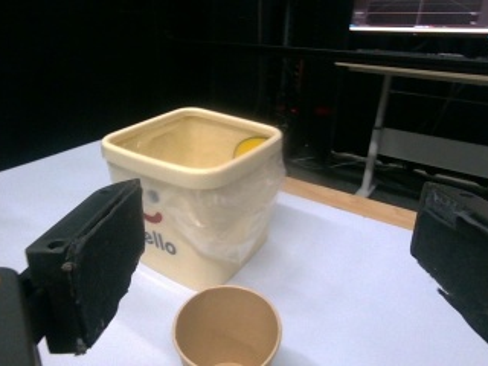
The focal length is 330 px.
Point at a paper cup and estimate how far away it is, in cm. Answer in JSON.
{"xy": [227, 327], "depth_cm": 26.7}
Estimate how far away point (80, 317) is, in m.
0.065
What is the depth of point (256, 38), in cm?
167.8
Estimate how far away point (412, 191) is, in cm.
189.5
